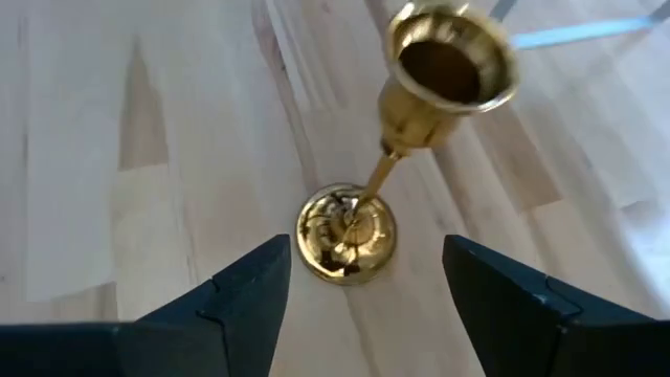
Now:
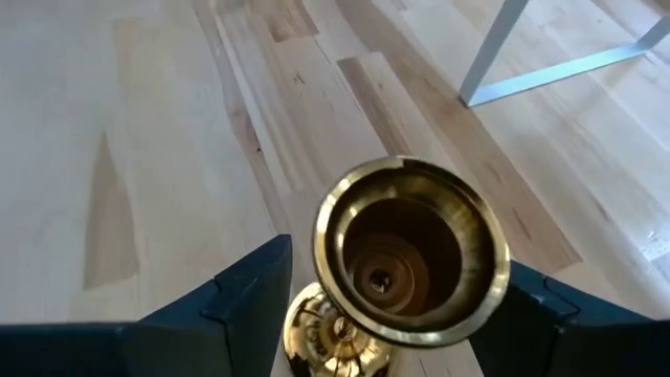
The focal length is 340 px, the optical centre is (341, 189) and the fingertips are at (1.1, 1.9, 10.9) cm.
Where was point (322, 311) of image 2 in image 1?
[329, 212]
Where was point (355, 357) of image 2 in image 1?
[356, 246]
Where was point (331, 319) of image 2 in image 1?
[339, 215]
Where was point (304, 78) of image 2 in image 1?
[330, 8]
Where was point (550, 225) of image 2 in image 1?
[539, 168]
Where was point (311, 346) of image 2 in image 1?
[325, 238]
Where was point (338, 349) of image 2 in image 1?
[346, 234]
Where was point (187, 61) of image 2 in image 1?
out of view
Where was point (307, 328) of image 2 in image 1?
[318, 227]
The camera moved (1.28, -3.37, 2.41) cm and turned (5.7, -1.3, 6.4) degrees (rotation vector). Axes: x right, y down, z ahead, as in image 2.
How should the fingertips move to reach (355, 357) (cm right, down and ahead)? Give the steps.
Match in image 1: (356, 246)
Lens distortion: small
With the camera's turn undone = (356, 246) rotated by (-5.7, 1.3, -6.4) degrees = (372, 279)
Disparity in y = 279 - 357 = -78 px
Pixels from centre = 279 - 189 = 90 px
Depth = (focal length × move down - pixels from centre × move ahead) / disparity = (340 × (-3.37) - 90 × 2.41) / (-78) = (-1145.8 - 216.9) / (-78) = -1362.7 / (-78) = 17.5 cm
Right of the camera = (x - centre x) × depth / focal length = (355 - 341) × 17.5 / 340 = 0.7 cm
Down from the camera = (y - centre y) × depth / focal length = (357 - 189) × 17.5 / 340 = 8.6 cm
From the fingertips = (right, down, depth) - fingertips = (0.7, 8.6, 17.5) - (1.1, 1.9, 10.9) = (-0.4, 6.7, 6.6) cm
Between the fingers? no
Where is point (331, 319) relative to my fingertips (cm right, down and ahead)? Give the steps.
Match in image 1: (339, 215)
Lens distortion: small
With the camera's turn undone = (339, 215) rotated by (-5.7, 1.3, -6.4) degrees = (352, 249)
Disparity in y = 249 - 319 = -70 px
Pixels from centre = 249 - 189 = 60 px
Depth = (focal length × move down - pixels from centre × move ahead) / disparity = (340 × (-3.37) - 60 × 2.41) / (-70) = (-1145.8 - 144.6) / (-70) = -1290.4 / (-70) = 18.4 cm
Right of the camera = (x - centre x) × depth / focal length = (331 - 341) × 18.4 / 340 = -0.5 cm
Down from the camera = (y - centre y) × depth / focal length = (319 - 189) × 18.4 / 340 = 7.0 cm
From the fingertips = (right, down, depth) - fingertips = (-0.5, 7.0, 18.4) - (1.1, 1.9, 10.9) = (-1.6, 5.1, 7.5) cm
Between the fingers? no
